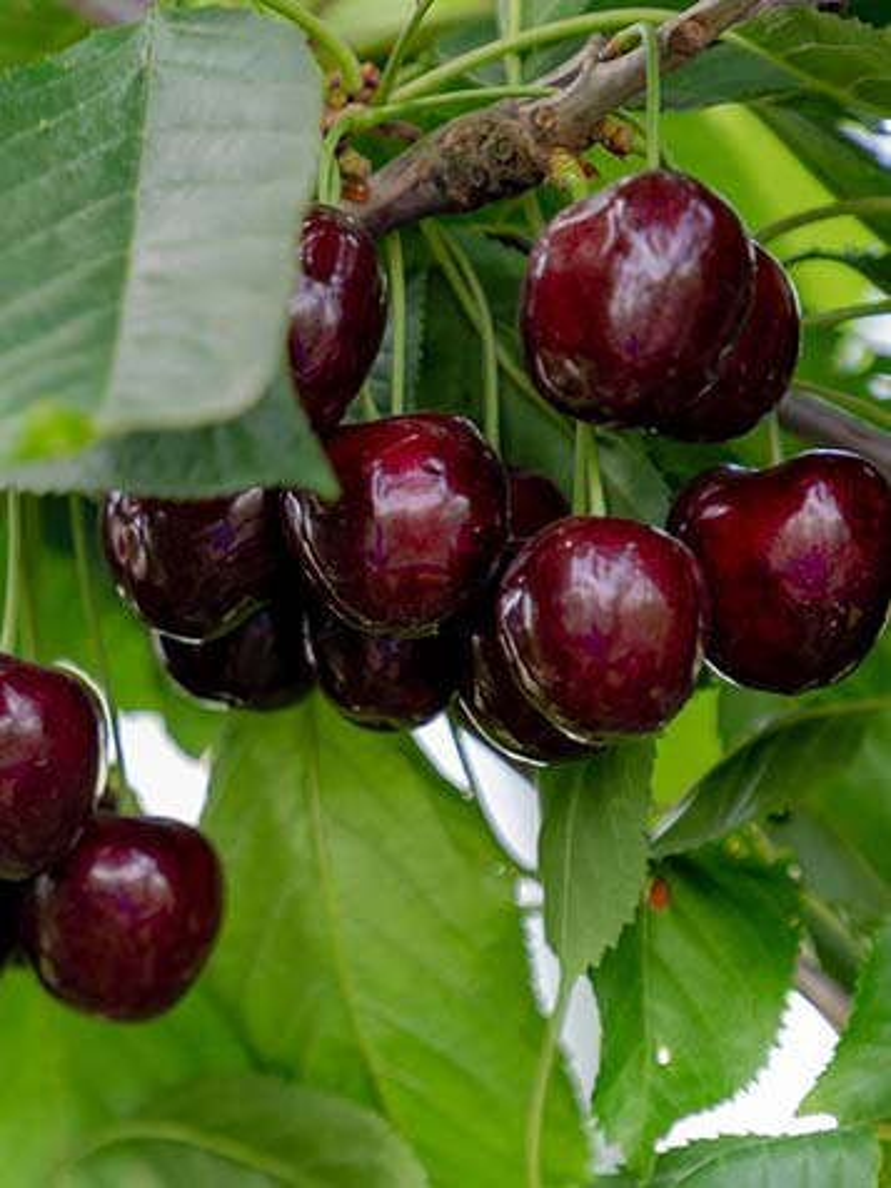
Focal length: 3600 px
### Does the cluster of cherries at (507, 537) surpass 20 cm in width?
nope

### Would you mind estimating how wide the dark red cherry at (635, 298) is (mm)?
about 27 mm

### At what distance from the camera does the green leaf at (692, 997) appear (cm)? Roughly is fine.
about 47 cm

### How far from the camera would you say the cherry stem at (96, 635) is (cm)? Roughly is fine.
about 46 cm

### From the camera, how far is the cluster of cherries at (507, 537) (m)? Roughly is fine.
about 0.40 m

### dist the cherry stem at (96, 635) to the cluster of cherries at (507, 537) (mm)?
about 85 mm

